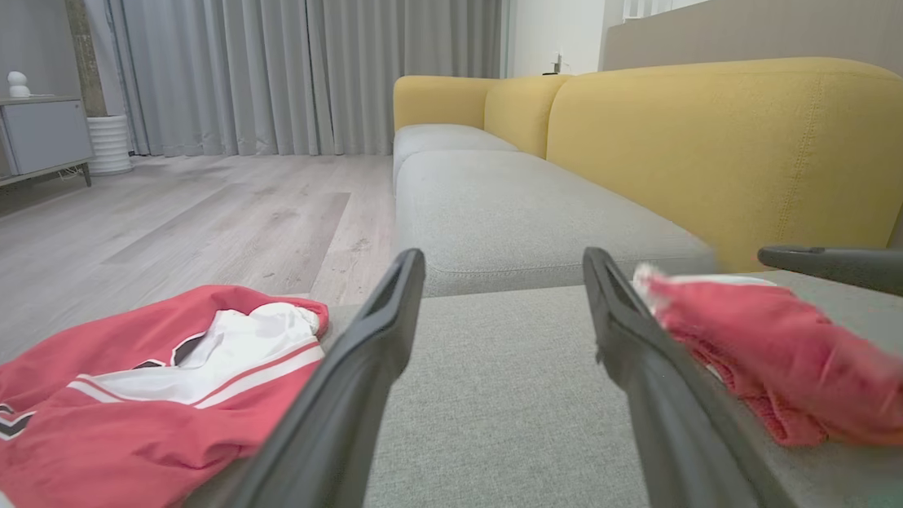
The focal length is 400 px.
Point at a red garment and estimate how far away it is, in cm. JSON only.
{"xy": [816, 380], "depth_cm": 23.6}
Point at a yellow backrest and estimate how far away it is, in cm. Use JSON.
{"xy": [761, 150], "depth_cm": 69.1}
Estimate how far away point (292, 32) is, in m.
3.151
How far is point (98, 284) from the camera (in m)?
1.179
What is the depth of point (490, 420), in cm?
26.1
